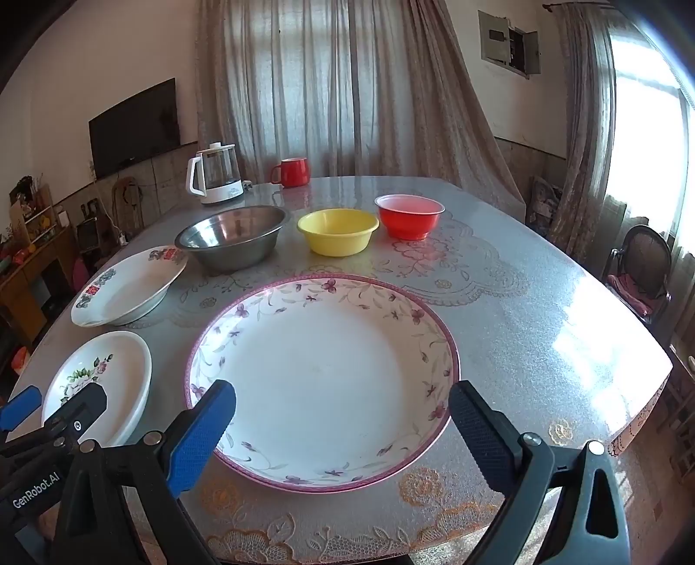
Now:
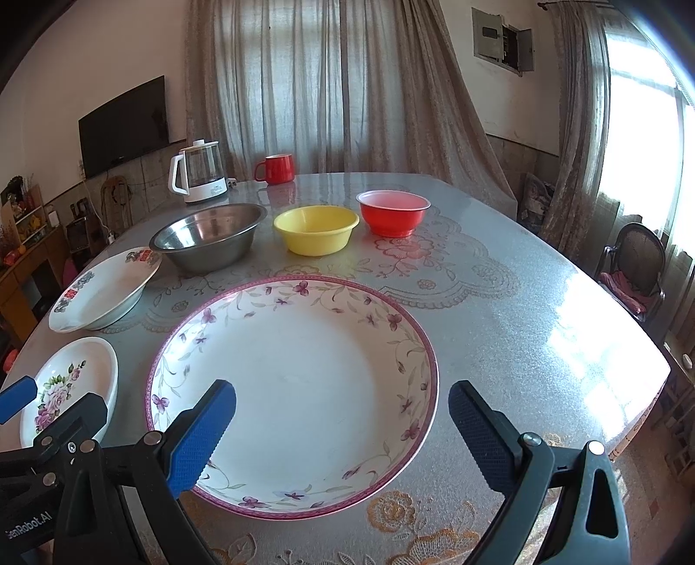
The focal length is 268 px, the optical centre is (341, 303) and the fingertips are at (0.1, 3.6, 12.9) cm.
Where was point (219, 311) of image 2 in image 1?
[251, 307]
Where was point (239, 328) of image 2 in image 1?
[271, 322]
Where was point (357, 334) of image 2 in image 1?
[383, 328]
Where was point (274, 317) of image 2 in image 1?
[304, 312]
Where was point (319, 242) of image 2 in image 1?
[341, 244]
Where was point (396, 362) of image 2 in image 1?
[420, 352]
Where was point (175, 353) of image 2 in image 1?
[211, 345]
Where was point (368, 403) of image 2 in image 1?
[396, 389]
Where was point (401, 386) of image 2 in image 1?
[425, 373]
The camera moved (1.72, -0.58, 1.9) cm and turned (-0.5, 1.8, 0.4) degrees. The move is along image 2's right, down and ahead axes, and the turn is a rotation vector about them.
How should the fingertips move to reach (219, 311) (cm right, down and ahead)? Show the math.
Match in image 1: (251, 307)
Lens distortion: too large to triangulate
Depth by eye: about 22.5 cm
Right of the camera: about -11.0 cm
Down from the camera: about 0.7 cm
From the fingertips = (right, down, depth) - fingertips = (-11.0, 0.7, 22.5) - (0.1, 3.6, 12.9) = (-11.1, -2.9, 9.6) cm
Would the fingertips close on that exact spot? no
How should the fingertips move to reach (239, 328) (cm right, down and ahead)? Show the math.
Match in image 1: (271, 322)
Lens distortion: too large to triangulate
Depth by eye: about 22.7 cm
Right of the camera: about -9.2 cm
Down from the camera: about 2.2 cm
From the fingertips = (right, down, depth) - fingertips = (-9.2, 2.2, 22.7) - (0.1, 3.6, 12.9) = (-9.3, -1.4, 9.8) cm
Would the fingertips close on that exact spot? no
